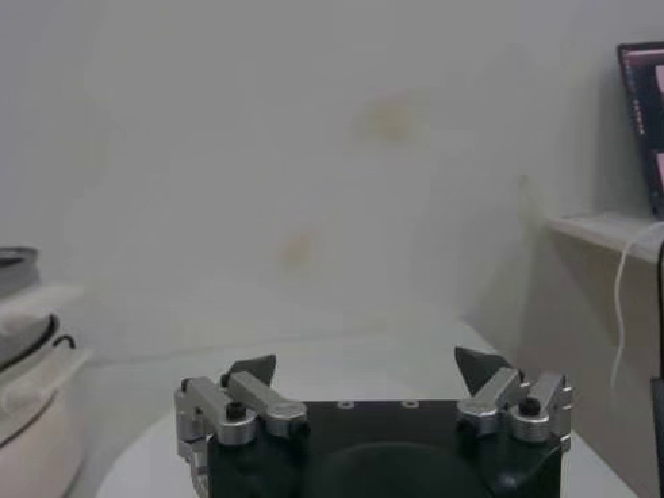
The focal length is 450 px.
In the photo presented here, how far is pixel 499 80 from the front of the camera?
0.660 meters

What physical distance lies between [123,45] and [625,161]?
0.769 metres

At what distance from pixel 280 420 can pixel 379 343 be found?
0.538m

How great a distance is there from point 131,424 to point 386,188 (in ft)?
1.507

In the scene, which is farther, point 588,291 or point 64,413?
point 588,291

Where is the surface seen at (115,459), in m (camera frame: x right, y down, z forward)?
(-0.225, 0.219, 0.464)

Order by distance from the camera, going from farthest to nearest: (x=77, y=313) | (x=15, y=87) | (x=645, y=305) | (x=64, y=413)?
(x=645, y=305) → (x=77, y=313) → (x=15, y=87) → (x=64, y=413)

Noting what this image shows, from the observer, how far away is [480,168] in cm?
68.1

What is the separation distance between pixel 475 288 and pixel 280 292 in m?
0.312

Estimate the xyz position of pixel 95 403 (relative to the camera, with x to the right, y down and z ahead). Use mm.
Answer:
(-305, 200, 578)

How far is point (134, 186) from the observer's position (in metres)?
0.646

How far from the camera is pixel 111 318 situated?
26.67 inches

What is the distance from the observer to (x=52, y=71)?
2.006 feet

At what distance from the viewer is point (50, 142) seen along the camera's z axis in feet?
2.060

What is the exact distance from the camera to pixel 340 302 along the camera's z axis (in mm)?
700

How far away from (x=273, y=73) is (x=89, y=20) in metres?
0.248

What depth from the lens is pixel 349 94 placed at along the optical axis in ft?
2.121

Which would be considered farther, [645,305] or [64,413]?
[645,305]

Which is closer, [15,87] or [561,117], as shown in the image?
[15,87]

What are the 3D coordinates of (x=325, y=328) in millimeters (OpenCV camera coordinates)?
(-10, 125, 704)

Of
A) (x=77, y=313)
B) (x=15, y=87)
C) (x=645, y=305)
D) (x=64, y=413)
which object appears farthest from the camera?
(x=645, y=305)

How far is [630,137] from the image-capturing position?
0.692m

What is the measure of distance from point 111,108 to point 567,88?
668 mm
